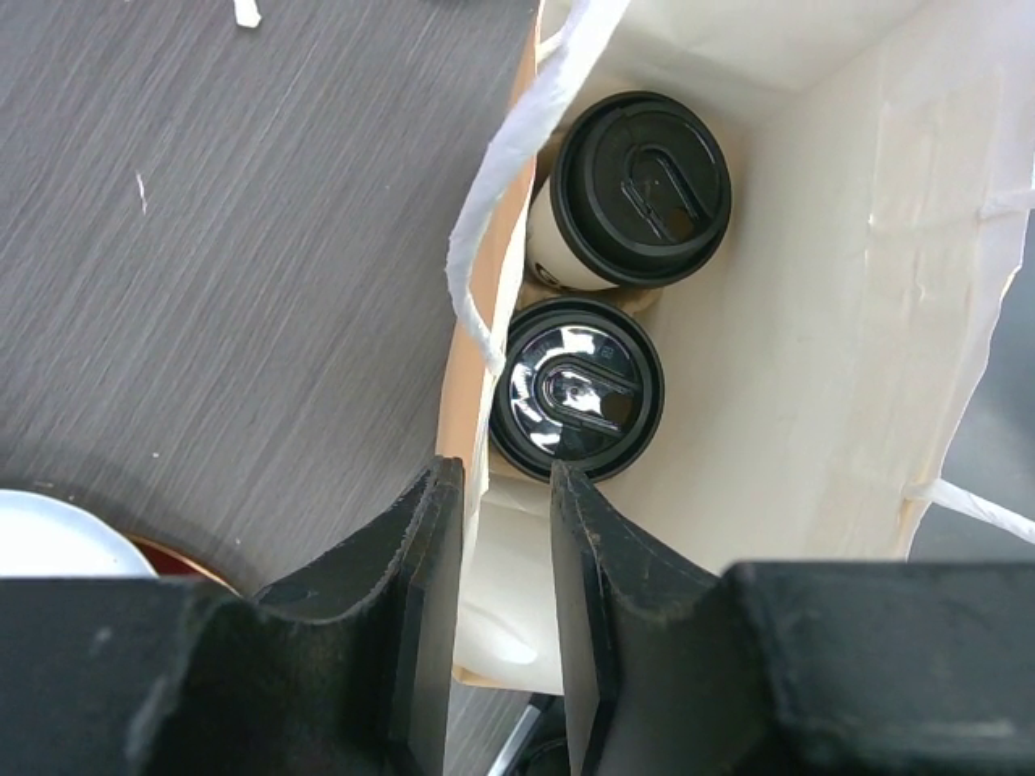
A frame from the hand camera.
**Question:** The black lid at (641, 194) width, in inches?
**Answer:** 3.1

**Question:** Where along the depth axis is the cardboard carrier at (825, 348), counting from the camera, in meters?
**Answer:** 0.229

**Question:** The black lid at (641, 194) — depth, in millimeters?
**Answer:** 278

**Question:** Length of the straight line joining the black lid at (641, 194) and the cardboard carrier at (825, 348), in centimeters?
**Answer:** 10.3

